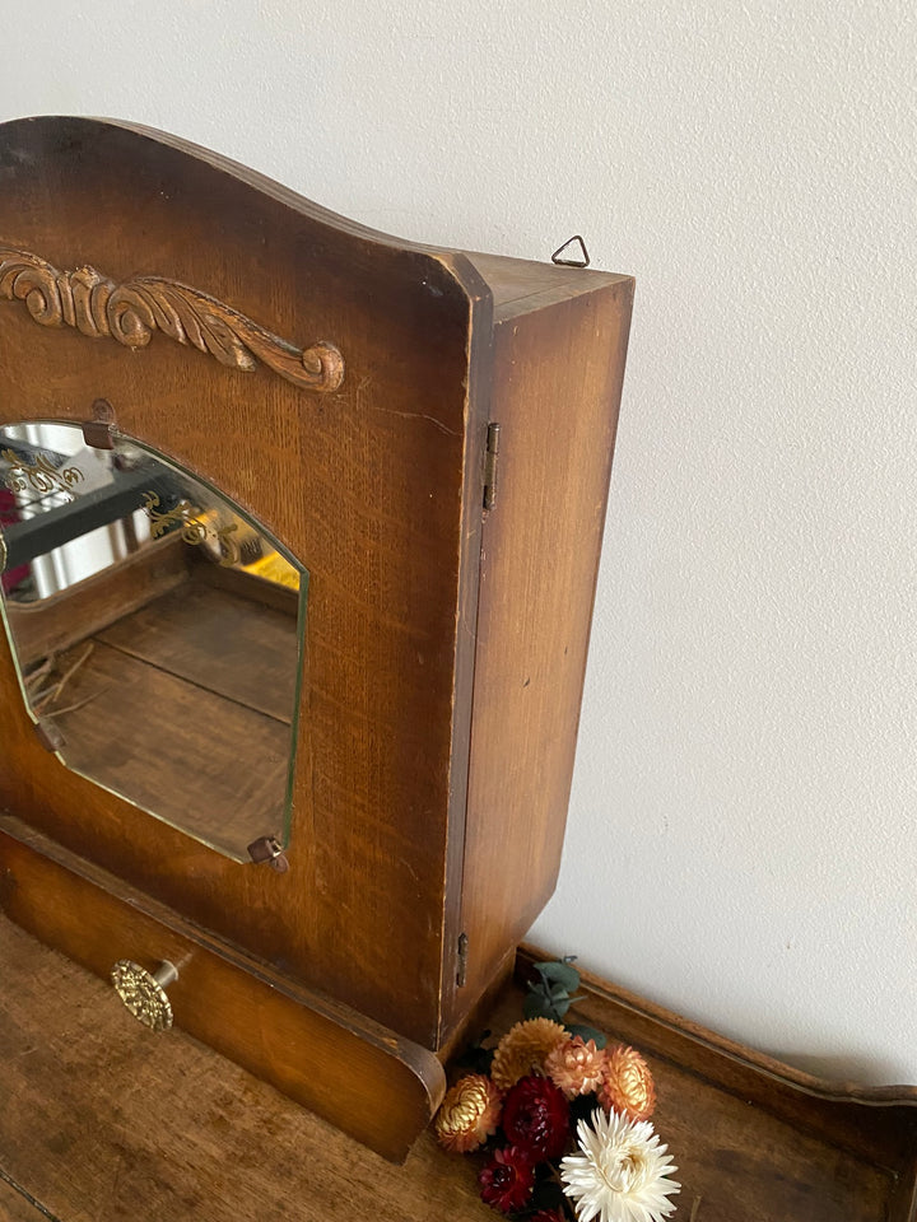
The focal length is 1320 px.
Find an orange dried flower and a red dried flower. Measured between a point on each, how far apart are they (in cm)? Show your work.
Orange dried flower: pixel (525, 1050), depth ~ 59.8 cm
Red dried flower: pixel (536, 1118), depth ~ 56.0 cm
Gap across the image ~ 1.6 cm
Depth gap = 59.8 - 56.0 = 3.8 cm
Total distance = sqrt(gap across the image**2 + depth gap**2) = sqrt(1.6**2 + 3.8**2) = 4.1 cm
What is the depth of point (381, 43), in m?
0.564
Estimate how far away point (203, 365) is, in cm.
46.3
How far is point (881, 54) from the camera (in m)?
0.470
